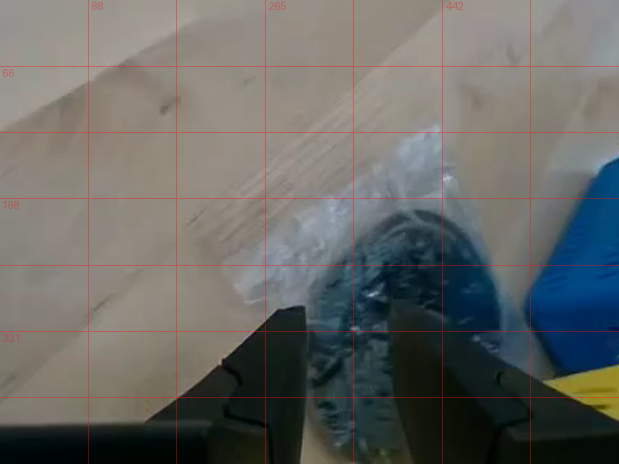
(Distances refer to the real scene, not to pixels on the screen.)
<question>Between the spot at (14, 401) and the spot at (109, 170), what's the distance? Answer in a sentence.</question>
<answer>I get 5.8cm.</answer>
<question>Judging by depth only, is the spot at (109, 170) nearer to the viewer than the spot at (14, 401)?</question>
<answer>no</answer>
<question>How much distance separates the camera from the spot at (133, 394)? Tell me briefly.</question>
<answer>Estimated at 12.0cm.</answer>
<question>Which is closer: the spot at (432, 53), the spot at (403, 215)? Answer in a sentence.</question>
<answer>That would be the spot at (403, 215).</answer>
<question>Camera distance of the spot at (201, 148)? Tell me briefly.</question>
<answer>About 14.5cm.</answer>
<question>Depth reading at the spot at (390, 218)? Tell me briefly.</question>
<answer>About 18.0cm.</answer>
